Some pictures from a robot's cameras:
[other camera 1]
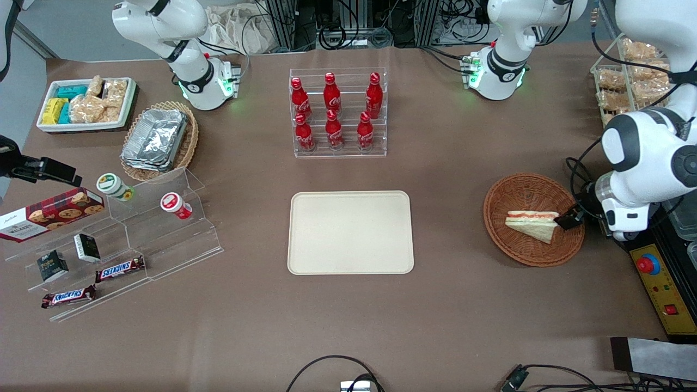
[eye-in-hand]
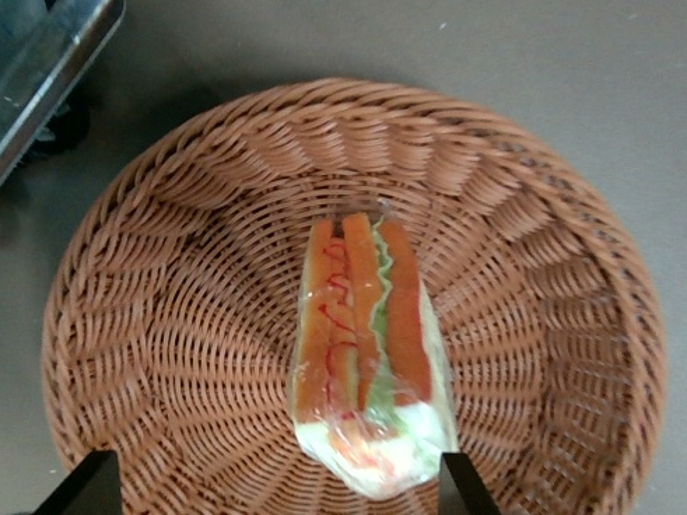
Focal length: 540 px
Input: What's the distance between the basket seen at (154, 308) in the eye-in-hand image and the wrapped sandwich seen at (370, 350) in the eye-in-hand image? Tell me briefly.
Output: Estimated: 15.7 centimeters.
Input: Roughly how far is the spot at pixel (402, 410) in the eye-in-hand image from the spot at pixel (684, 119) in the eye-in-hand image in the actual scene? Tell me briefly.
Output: About 21.8 centimeters.
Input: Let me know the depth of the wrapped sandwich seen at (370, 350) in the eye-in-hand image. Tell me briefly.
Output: Roughly 18.5 centimeters.
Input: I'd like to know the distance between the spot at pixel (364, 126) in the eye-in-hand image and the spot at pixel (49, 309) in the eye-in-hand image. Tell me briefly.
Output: Just about 16.8 centimeters.
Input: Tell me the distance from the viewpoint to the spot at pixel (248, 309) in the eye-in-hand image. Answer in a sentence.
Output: I'd say 28.4 centimeters.
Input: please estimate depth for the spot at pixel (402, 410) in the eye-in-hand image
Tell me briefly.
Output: About 16.5 centimeters.
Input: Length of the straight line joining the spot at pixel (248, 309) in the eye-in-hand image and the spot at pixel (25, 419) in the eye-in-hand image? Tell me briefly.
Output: Straight line: 16.8 centimeters.
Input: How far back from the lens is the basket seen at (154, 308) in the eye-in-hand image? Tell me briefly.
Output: Depth: 29.4 centimeters.
